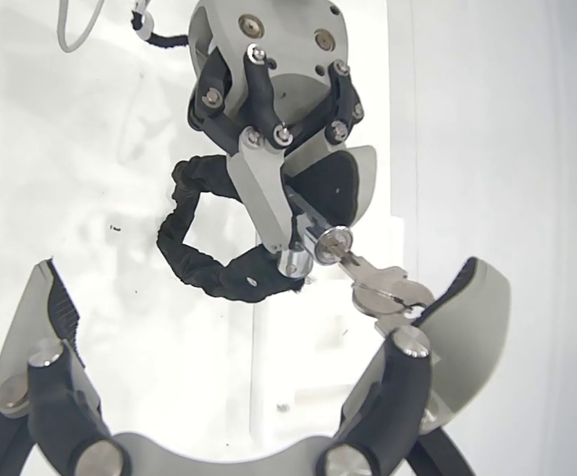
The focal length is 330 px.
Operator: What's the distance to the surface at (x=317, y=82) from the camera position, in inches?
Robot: 6.3 inches.
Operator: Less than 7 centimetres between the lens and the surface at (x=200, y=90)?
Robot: no
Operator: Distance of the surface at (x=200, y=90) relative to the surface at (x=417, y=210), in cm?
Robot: I'd say 133.4 centimetres.
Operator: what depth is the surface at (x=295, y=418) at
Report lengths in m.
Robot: I'd estimate 0.431 metres.
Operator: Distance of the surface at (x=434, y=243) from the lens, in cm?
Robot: About 140.9 centimetres from the camera.
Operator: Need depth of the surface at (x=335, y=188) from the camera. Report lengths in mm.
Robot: Depth: 154 millimetres.
